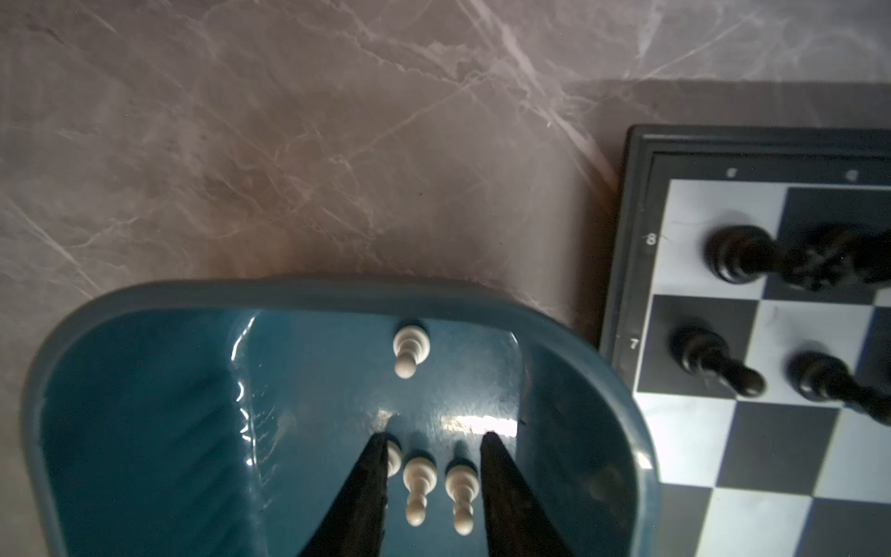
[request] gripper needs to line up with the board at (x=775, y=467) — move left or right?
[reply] Right
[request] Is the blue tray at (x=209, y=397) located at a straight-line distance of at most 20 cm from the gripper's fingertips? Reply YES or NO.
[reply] YES
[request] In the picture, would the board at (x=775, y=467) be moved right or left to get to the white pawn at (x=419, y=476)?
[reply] Left
